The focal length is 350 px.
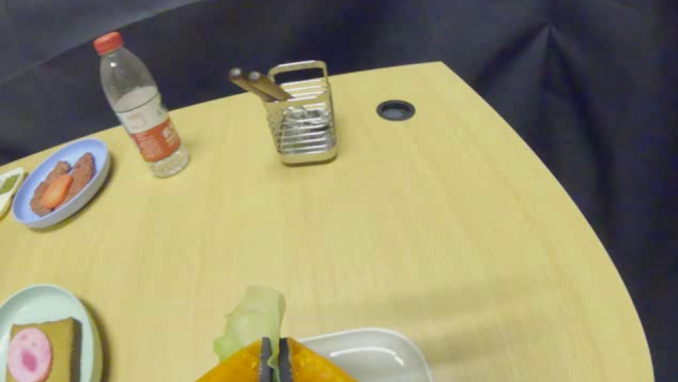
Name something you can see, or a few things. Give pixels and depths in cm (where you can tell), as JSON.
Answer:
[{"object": "tabletop", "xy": [445, 230], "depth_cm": 33.1}, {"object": "white tray", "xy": [385, 369], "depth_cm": 22.3}, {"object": "bottle", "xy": [141, 108], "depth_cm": 35.4}, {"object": "bread", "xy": [64, 353], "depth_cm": 21.6}, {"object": "leafy greens", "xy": [251, 318]}]

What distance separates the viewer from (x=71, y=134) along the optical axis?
25.29 inches

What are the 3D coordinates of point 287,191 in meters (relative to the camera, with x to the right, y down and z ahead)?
(-0.060, 0.000, 0.396)

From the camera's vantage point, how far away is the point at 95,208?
0.408m

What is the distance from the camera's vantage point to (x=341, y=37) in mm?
669

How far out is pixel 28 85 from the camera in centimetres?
51.3

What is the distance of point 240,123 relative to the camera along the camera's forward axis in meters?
0.523

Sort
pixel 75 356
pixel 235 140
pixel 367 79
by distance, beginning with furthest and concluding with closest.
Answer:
pixel 367 79 → pixel 235 140 → pixel 75 356

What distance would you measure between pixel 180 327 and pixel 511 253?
1.059ft

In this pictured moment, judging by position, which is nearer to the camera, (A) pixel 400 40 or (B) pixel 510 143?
(B) pixel 510 143

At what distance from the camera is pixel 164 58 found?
0.602 m

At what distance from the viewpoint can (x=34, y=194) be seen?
0.409 m

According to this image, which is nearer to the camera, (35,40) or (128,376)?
(128,376)

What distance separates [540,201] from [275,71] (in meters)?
0.372

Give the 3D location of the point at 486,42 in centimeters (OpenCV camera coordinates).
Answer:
(35.8, -39.0, 67.9)

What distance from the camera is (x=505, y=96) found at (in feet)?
2.515

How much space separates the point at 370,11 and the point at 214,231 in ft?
1.967

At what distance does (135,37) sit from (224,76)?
222mm
